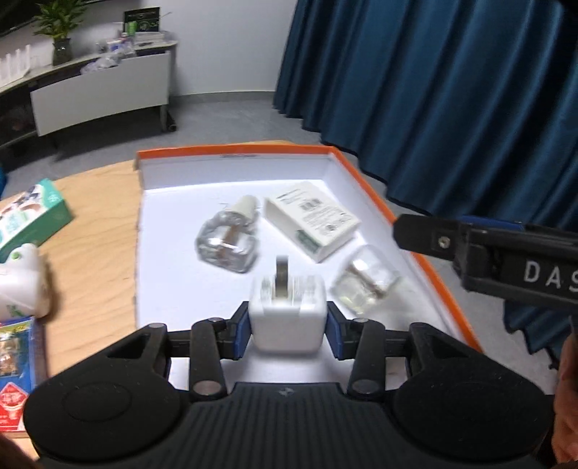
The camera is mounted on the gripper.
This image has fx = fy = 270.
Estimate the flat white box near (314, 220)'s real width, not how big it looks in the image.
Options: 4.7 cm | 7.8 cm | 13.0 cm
7.8 cm
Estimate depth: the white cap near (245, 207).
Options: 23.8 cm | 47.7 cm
23.8 cm
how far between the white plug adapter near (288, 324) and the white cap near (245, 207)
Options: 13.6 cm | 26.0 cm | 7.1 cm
13.6 cm
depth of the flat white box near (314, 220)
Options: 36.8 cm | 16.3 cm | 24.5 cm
24.5 cm
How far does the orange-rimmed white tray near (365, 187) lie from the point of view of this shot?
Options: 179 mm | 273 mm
273 mm
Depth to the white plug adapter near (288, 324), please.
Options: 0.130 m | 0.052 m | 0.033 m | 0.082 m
0.130 m
